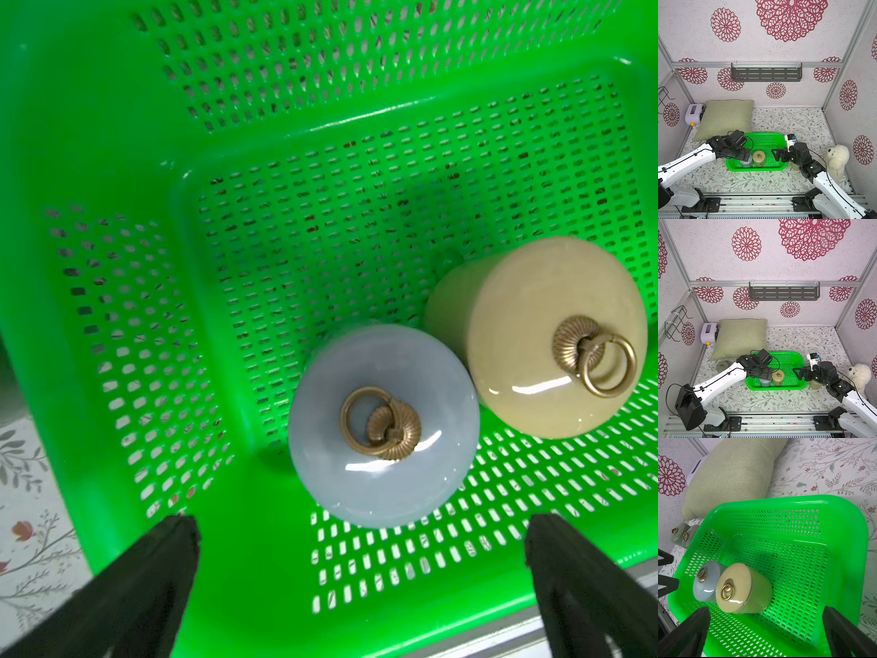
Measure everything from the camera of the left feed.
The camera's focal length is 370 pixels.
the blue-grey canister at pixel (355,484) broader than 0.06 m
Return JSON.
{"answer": true}

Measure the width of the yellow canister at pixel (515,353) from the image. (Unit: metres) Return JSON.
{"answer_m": 0.080}

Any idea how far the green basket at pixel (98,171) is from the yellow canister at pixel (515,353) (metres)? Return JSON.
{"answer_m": 0.190}

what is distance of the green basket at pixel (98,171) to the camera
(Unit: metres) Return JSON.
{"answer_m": 0.158}

